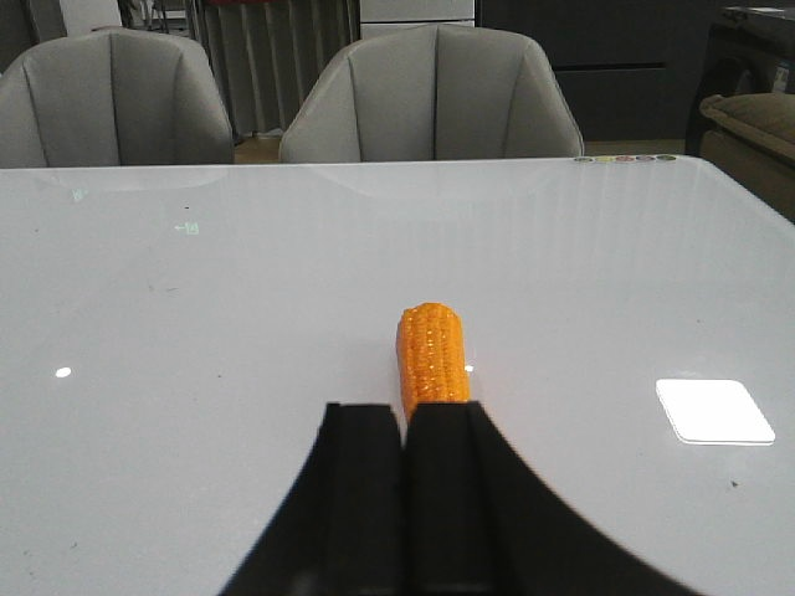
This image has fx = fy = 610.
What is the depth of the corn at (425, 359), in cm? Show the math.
Real span ≈ 4.1 cm
Edge pixels: (399, 363), (463, 355)
Apparent span = √((463 - 399)² + (363 - 355)²) = 64 px
Distance = focal length · real span / apparent span = 610 · 4.1 / 64 = 39.1 cm
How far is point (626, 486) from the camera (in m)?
0.33
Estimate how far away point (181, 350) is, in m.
0.47
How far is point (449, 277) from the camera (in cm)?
56.2
